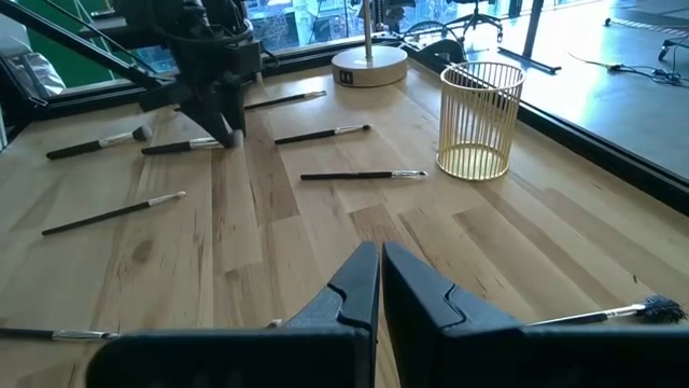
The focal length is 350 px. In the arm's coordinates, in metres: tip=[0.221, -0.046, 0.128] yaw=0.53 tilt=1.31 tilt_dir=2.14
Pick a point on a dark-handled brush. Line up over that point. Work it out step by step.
Dark-handled brush: at (661, 310)
Where the gripper would land: below the picture
Gap right in the picture ≈ 0.180 m
Gap up in the picture ≈ 0.066 m
Picture right, in the arm's axes = (cos(yaw), sin(yaw)) = (cos(0.53), sin(0.53)) = (0.863, 0.506)
Picture up, in the arm's axes = (-sin(yaw), cos(yaw)) = (-0.506, 0.863)
Move = gap right · picture right + gap up · picture up = 0.180 · (0.863, 0.506) + 0.066 · (-0.506, 0.863) = (0.122, 0.148) m
Target = tip + move = (0.221, -0.046) + (0.122, 0.148) = (0.343, 0.102) m
Length of the move = √(0.122² + 0.148²) = 0.192 m
Already lined up (within 0.02 m)? 0.192 ≥ 0.02, so no
